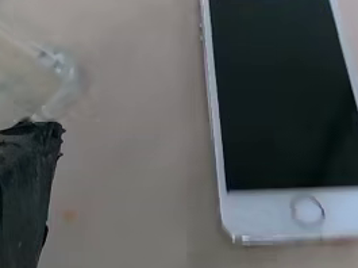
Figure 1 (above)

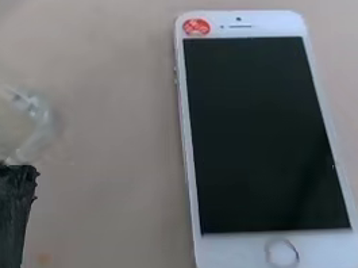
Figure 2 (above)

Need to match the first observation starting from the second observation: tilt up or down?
Down

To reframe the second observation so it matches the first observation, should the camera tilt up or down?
Down

